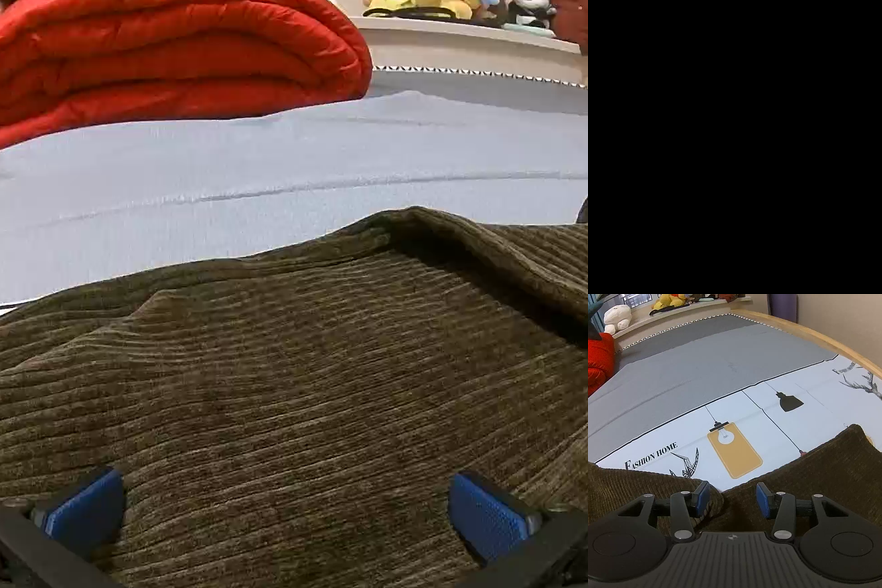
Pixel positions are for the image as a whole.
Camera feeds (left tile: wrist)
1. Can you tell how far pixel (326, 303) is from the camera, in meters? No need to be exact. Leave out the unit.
0.22
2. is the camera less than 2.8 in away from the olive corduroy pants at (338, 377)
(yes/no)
no
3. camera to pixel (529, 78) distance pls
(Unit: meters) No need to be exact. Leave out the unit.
1.10
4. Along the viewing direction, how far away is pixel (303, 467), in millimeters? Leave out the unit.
138
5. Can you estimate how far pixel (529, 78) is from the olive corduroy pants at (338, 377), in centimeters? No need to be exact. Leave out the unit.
125
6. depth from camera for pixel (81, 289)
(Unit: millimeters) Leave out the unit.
214
